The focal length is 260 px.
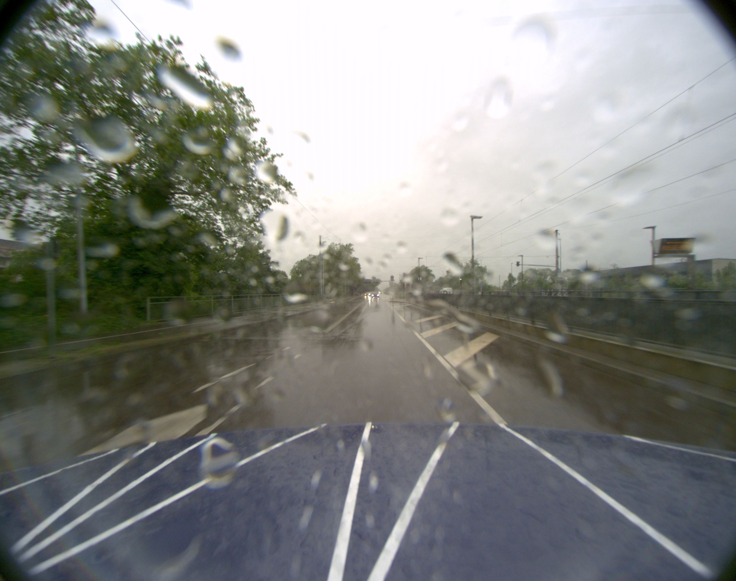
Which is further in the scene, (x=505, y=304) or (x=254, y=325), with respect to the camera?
(x=254, y=325)

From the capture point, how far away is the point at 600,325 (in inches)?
204

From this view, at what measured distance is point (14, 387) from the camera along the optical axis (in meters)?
5.06

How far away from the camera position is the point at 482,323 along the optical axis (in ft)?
35.1

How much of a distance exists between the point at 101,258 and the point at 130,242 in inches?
56.3

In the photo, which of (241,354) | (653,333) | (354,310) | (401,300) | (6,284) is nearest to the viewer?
(653,333)

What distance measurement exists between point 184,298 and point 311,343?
10372 millimetres

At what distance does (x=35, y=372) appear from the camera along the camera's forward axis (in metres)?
5.70

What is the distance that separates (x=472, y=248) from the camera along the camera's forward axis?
12.6 metres

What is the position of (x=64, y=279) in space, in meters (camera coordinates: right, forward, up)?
(-13.95, 11.82, 0.61)

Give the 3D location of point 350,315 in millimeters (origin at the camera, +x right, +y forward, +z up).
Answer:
(-1348, 18165, -1536)

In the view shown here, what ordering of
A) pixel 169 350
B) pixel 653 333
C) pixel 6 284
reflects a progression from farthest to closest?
1. pixel 6 284
2. pixel 169 350
3. pixel 653 333

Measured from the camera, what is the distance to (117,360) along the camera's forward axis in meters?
6.87

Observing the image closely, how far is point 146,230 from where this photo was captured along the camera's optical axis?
12.3 meters

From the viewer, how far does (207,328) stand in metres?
12.0

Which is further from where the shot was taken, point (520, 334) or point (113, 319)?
point (113, 319)

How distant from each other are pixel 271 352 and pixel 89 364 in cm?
419

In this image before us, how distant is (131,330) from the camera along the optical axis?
11.2 meters

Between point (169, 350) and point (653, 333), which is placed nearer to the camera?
point (653, 333)

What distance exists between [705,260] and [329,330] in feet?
388

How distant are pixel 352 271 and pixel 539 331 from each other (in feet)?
179

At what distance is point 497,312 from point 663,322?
5.60 meters

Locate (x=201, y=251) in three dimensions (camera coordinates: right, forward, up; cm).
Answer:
(-934, 1435, 232)
